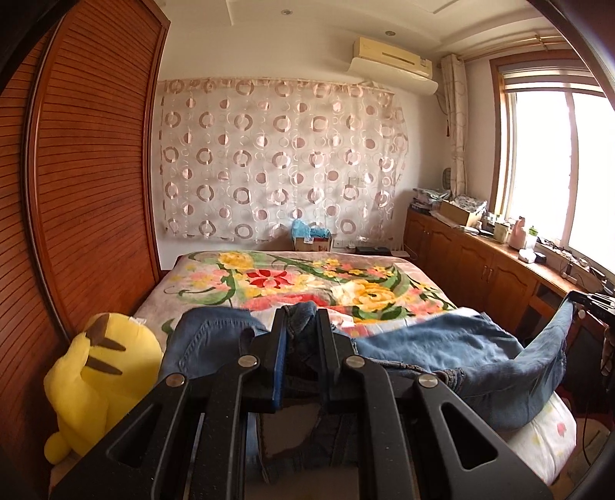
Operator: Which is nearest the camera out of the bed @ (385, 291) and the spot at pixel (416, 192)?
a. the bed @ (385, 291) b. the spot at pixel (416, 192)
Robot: a.
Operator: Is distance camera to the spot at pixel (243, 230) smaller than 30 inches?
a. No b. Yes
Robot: a.
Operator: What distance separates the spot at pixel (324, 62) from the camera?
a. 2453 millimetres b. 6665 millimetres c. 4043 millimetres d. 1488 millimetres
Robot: d.
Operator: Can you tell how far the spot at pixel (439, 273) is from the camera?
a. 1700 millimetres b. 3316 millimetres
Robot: a.
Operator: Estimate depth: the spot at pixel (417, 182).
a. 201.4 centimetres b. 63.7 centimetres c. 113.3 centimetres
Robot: a.
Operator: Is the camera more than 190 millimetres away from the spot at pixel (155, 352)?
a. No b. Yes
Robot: b.
